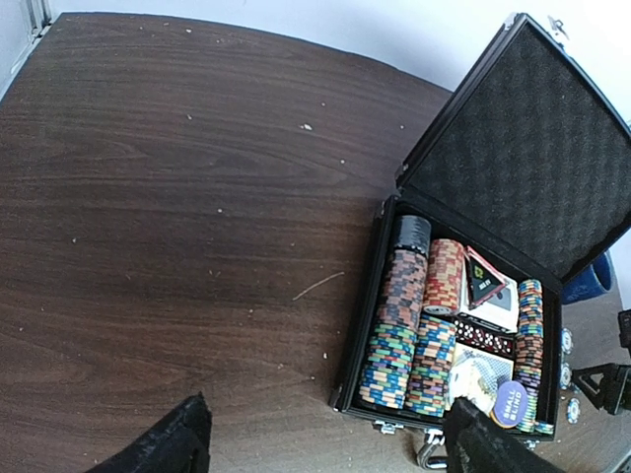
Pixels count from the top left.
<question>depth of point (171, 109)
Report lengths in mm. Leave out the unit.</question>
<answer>294</answer>
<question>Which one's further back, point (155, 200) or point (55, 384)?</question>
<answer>point (155, 200)</answer>
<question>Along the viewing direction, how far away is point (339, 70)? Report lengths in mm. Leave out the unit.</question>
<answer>410</answer>
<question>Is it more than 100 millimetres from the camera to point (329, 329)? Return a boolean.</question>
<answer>True</answer>
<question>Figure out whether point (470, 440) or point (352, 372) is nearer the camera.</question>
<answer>point (470, 440)</answer>
